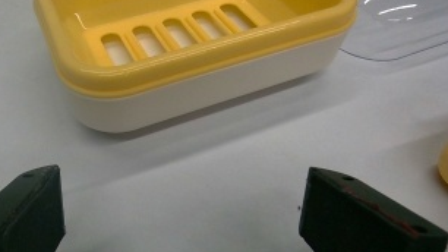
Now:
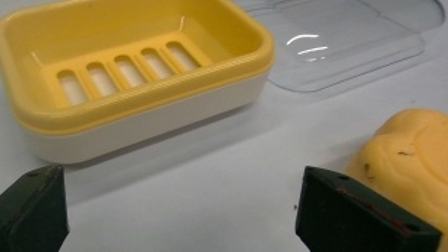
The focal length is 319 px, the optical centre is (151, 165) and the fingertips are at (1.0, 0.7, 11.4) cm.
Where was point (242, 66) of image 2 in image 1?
[314, 25]
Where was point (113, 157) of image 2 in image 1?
[161, 128]
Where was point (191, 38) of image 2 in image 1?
[247, 0]
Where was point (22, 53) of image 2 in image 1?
[66, 14]
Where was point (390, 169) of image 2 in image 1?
out of view
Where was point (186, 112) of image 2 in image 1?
[248, 76]
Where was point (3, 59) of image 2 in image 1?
[47, 16]
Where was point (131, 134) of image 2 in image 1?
[184, 100]
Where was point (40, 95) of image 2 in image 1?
[85, 54]
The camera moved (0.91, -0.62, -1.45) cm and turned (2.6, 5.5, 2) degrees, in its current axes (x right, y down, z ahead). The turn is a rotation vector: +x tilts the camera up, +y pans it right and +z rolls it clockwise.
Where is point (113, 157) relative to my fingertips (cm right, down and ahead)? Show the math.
Same point in image 1: (161, 128)
Lens distortion: small
With the camera's turn undone = (161, 128) rotated by (-2.6, -5.5, -2) degrees = (129, 143)
Parallax in x = 129 − 113 = 16 px
Pixels from centre = 129 − 151 = -22 px
Depth = (focal length × move right − pixels from centre × move ahead) ÷ parallax = (319 × 0.91 − (-22) × (-1.45)) ÷ 16 = (290.29 − 31.9) ÷ 16 = 258.39 ÷ 16 = 16.1 cm
Right of the camera = (x − centre x) × depth ÷ focal length = (113 − 151) × 16.1 ÷ 319 = -1.9 cm
Down from the camera = (y − centre y) × depth ÷ focal length = (157 − 165) × 16.1 ÷ 319 = -0.4 cm
From the fingertips = (right, down, depth) − fingertips = (-1.9, -0.4, 16.1) − (1.0, 0.7, 11.4) = (-2.9, -1.1, 4.7) cm
If I closed now, would that point be between the fingertips? no
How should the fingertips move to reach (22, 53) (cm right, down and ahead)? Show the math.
Same point in image 1: (66, 14)
Lens distortion: small
With the camera's turn undone = (66, 14) rotated by (-2.6, -5.5, -2) degrees = (29, 31)
Parallax in y = 31 − 53 = -22 px
Pixels from centre = 31 − 165 = -134 px
Depth = (focal length × move down − pixels from centre × move ahead) ÷ parallax = (319 × (-0.62) − (-134) × (-1.45)) ÷ (-22) = (-197.78 − 194.3) ÷ (-22) = -392.08 ÷ (-22) = 17.8 cm
Right of the camera = (x − centre x) × depth ÷ focal length = (22 − 151) × 17.8 ÷ 319 = -7.2 cm
Down from the camera = (y − centre y) × depth ÷ focal length = (53 − 165) × 17.8 ÷ 319 = -6.2 cm
From the fingertips = (right, down, depth) − fingertips = (-7.2, -6.2, 17.8) − (1.0, 0.7, 11.4) = (-8.2, -6.9, 6.4) cm
If I closed now, would that point be between the fingertips? no
